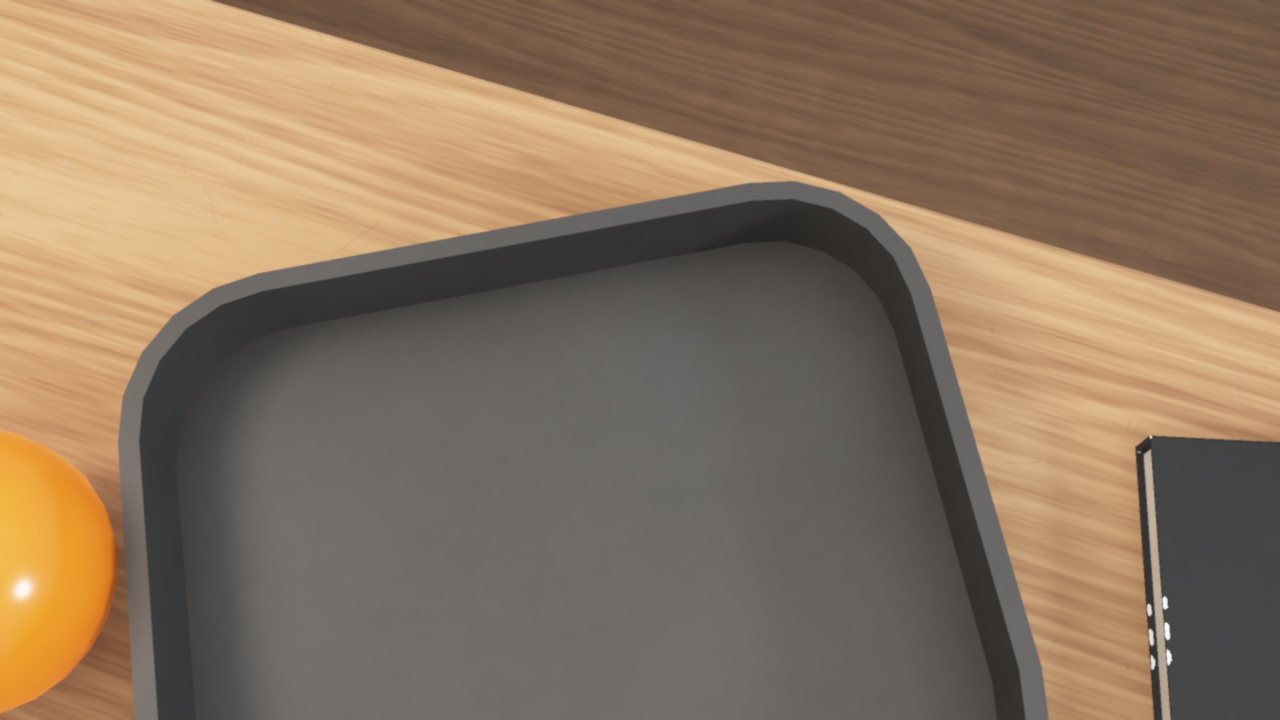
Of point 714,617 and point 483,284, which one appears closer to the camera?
point 714,617

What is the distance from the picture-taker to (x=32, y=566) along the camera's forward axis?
0.322 meters

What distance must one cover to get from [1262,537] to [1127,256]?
1.085 metres

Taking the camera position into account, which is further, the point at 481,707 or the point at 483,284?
the point at 483,284

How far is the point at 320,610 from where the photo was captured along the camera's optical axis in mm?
372

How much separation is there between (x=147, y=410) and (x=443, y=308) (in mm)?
91

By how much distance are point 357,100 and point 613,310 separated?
115mm

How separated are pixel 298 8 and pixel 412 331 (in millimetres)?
1216

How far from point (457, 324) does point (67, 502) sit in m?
0.122

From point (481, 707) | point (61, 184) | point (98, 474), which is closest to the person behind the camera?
point (481, 707)

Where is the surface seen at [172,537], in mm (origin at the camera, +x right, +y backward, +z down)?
(-133, -372, 51)

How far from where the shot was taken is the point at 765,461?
38.5 cm

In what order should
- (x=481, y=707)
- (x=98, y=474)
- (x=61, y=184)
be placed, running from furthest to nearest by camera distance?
(x=61, y=184)
(x=98, y=474)
(x=481, y=707)

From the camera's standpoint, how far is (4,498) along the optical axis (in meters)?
0.323

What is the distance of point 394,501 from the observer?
0.383 m

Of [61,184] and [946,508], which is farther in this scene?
[61,184]

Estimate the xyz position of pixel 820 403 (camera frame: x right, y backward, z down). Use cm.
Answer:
(5.4, -39.1, 1.3)

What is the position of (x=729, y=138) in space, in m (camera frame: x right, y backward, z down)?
(0.098, -1.438, -0.244)

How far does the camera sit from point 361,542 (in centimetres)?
37.9

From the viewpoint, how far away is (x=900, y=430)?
1.271 feet

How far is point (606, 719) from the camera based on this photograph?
0.361 m

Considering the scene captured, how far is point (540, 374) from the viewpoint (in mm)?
395

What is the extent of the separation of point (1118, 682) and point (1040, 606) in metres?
0.029
